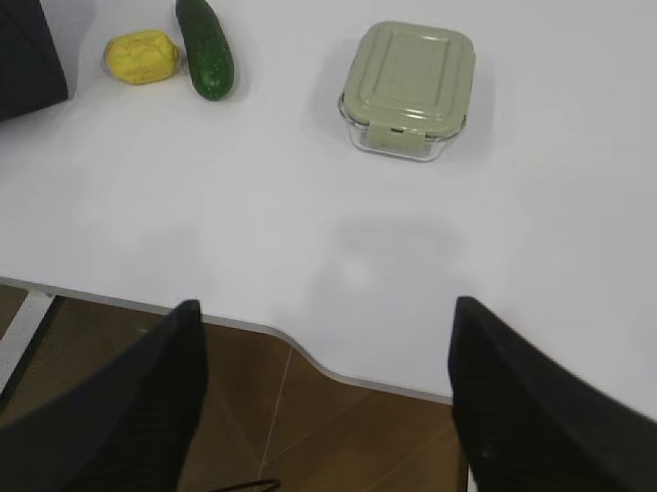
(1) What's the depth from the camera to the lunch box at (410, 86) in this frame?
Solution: I'd estimate 16.6 inches.
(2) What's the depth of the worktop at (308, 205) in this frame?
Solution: I'd estimate 16.7 inches.
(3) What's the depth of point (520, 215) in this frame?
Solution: I'd estimate 16.5 inches.
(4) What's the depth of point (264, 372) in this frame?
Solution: I'd estimate 49.3 inches.
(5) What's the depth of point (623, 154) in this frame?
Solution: I'd estimate 18.2 inches.
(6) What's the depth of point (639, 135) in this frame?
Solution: I'd estimate 18.7 inches.
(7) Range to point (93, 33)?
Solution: Looks like 21.7 inches.
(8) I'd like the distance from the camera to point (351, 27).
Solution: It's about 22.4 inches away.
